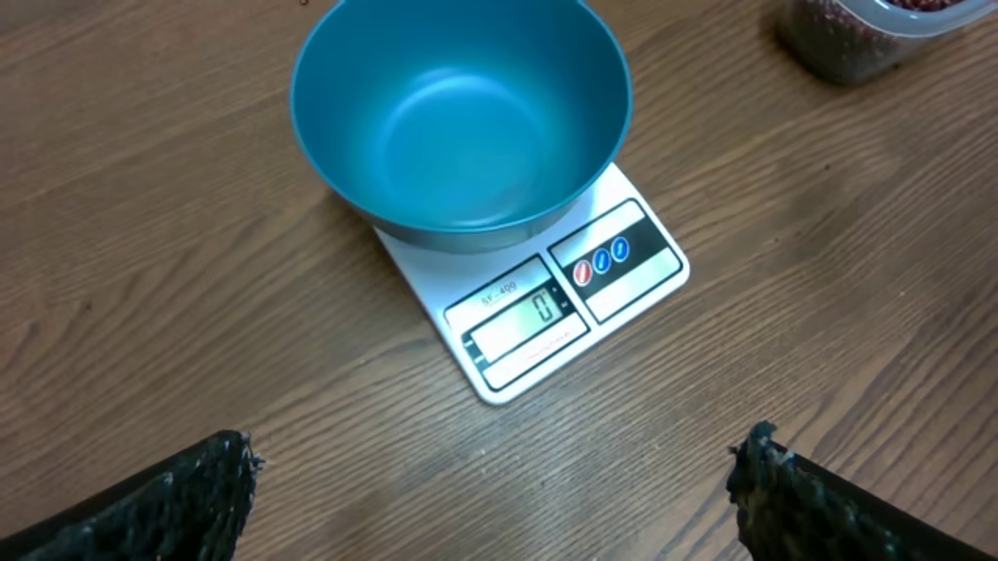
Input: Does the white scale at pixel [540, 314] lie on the left-hand or right-hand side of the gripper?
Output: Measured against the claw, the white scale at pixel [540, 314] lies right.
Input: The blue bowl at pixel [460, 119] is to the right of the end effector, true? (yes/no)
Output: no
Input: Advance the TCP 95 mm along its approach direction: would it remain short of the white scale at pixel [540, 314]? (yes/no)
Output: yes
Input: Advance the TCP 400 mm along its approach direction: would it remain short of the blue bowl at pixel [460, 119]? (yes/no)
Output: no
